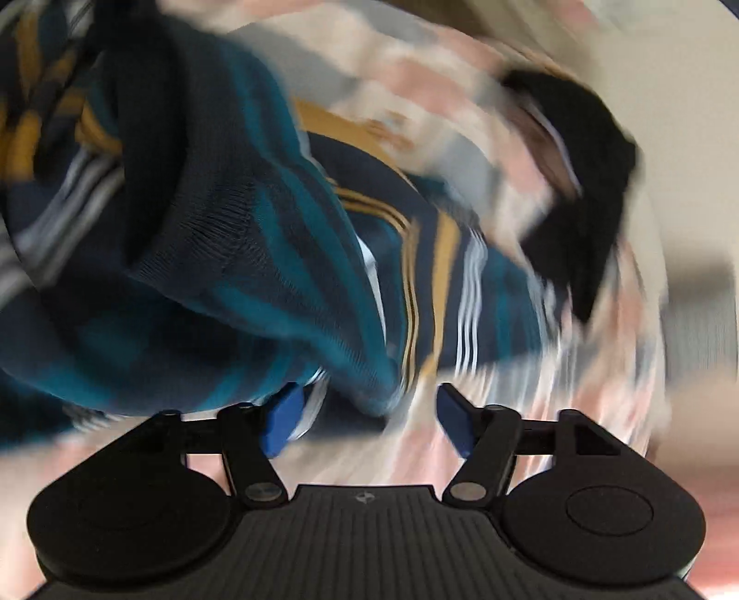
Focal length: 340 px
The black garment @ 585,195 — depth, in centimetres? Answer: ~53.7 centimetres.
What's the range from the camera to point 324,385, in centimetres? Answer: ~22.4 centimetres.
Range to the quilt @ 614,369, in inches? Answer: ~24.8 inches.
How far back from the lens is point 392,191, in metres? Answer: ~0.222 metres.
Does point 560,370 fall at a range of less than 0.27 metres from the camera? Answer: No.
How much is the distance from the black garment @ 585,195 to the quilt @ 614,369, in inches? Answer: ~15.5 inches.
